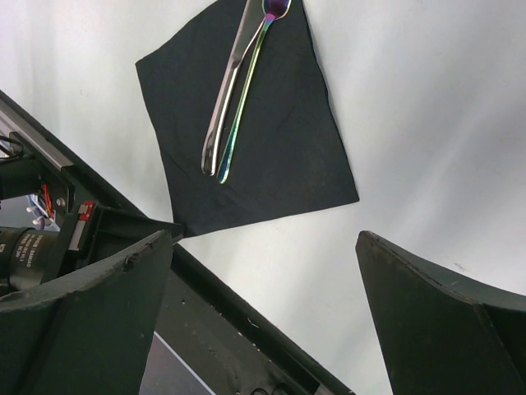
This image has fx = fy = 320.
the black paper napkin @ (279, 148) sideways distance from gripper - 0.5 inches to the right
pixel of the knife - (223, 90)
